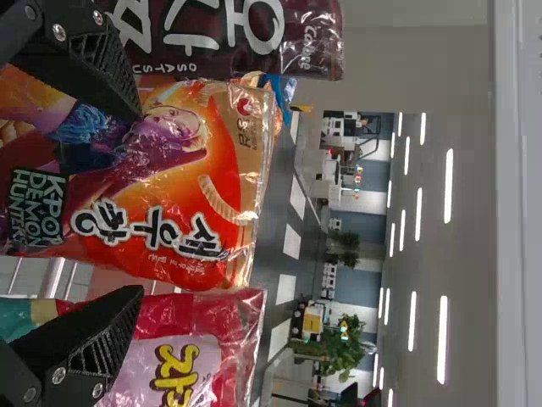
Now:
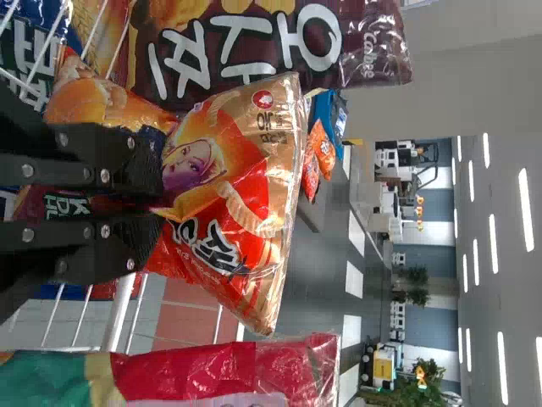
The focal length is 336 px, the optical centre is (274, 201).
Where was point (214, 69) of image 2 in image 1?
[157, 33]
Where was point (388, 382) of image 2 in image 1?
[315, 335]
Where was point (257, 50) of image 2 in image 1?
[202, 23]
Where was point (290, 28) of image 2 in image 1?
[237, 7]
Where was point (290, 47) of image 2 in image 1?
[235, 25]
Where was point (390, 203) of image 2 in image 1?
[332, 171]
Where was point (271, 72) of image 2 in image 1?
[214, 47]
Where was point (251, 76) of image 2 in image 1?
[193, 48]
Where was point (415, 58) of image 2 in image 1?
[366, 31]
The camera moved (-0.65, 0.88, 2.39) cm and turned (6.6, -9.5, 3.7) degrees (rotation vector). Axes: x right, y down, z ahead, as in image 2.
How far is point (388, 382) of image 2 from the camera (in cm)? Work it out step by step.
In image 1: (315, 335)
Lens distortion: small
Corrected for the turn = (315, 335) rotated by (-6.6, 9.5, -3.7) degrees = (388, 383)
Shift in y = 383 - 382 = 1 px, too small to triangulate
Estimated depth ≈ 607.9 cm
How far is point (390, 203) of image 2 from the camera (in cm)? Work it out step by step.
In image 1: (332, 171)
Lens distortion: small
Corrected for the turn = (332, 171) rotated by (-6.6, 9.5, -3.7) degrees = (390, 204)
Shift in y = 204 - 203 = 1 px, too small to triangulate
Estimated depth ≈ 657.1 cm
